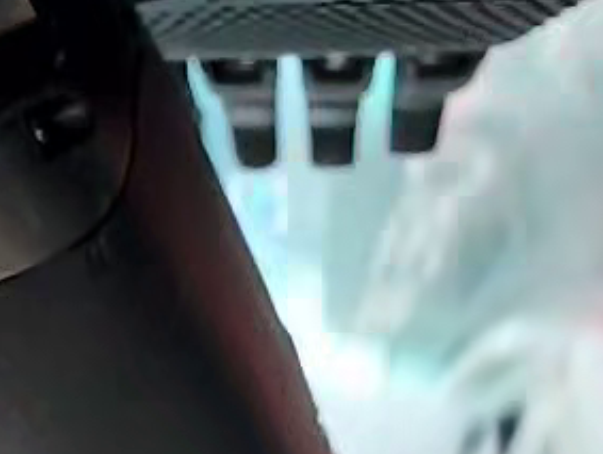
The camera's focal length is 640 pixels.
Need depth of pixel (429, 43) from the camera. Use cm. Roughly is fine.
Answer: 9 centimetres
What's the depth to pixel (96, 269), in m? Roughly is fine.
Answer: 0.06 metres
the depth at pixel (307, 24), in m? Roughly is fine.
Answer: 0.08 metres
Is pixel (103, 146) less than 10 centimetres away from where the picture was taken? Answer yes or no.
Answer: yes
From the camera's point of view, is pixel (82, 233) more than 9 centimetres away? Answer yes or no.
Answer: no
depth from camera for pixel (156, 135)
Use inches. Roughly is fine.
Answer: 3 inches
